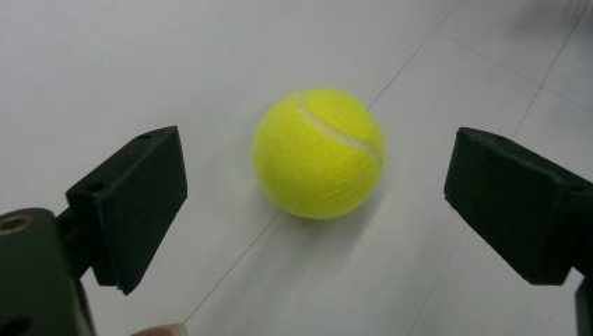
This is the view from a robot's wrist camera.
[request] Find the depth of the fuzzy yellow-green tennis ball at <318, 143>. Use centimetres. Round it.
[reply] Estimated at 13cm.
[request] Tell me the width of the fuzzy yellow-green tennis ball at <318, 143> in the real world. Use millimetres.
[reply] The fuzzy yellow-green tennis ball at <318, 143>: about 61mm.
